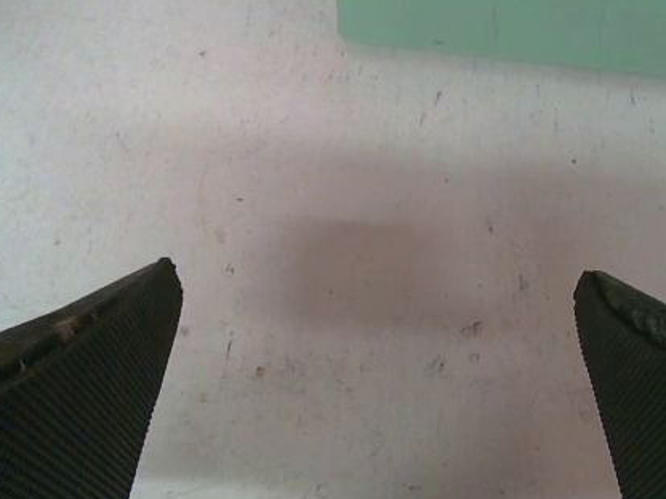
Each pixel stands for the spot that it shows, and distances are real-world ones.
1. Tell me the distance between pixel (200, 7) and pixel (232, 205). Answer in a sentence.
The actual distance between pixel (200, 7) and pixel (232, 205) is close to 3.4 inches.
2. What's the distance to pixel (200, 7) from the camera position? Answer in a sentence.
In this image, the depth of pixel (200, 7) is roughly 9.3 inches.
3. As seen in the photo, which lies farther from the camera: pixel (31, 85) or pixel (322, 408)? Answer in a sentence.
From the camera's viewpoint, the farther of pixel (31, 85) and pixel (322, 408) is pixel (31, 85).
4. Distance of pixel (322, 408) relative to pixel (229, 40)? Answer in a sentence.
The distance separating pixel (229, 40) and pixel (322, 408) is roughly 5.3 inches.
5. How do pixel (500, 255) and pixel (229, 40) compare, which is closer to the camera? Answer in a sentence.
Of pixel (500, 255) and pixel (229, 40), the camera is closer to pixel (500, 255).
